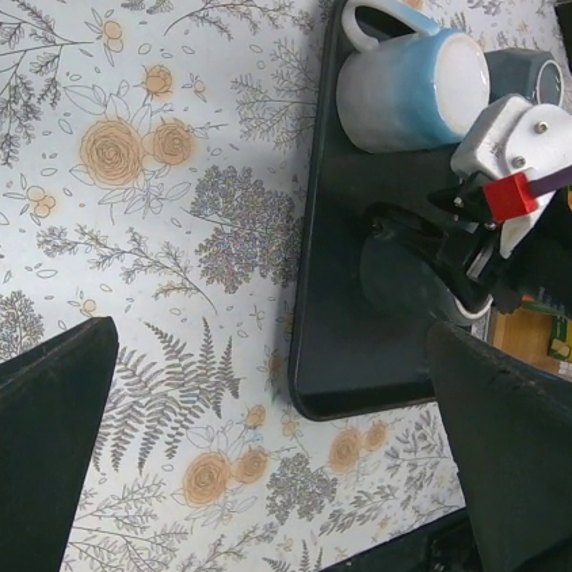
Relative to the mug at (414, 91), does the gripper go toward or away from it when sliding slightly right in the camera's view?
[A] toward
[B] away from
A

Turning the image 90 degrees clockwise, in which half would the mug land, bottom or top?
[A] top
[B] bottom
B

